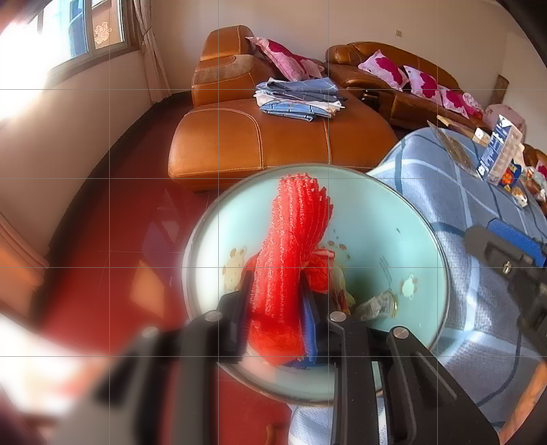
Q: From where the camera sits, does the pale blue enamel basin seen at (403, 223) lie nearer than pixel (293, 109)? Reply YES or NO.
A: YES
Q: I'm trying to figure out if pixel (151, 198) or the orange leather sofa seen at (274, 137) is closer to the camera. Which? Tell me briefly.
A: It's the orange leather sofa seen at (274, 137).
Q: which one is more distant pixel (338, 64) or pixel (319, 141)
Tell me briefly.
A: I think pixel (338, 64).
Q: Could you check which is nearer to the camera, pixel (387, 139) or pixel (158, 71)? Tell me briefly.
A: Looks like pixel (387, 139).
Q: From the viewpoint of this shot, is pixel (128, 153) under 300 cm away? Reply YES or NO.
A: YES
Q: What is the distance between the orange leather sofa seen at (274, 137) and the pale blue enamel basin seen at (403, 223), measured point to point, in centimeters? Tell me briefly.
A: Roughly 63.8 cm in a straight line.
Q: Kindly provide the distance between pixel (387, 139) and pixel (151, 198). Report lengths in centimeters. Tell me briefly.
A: About 121.2 cm apart.
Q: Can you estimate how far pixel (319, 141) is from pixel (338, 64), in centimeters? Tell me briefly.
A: About 167.8 cm apart.
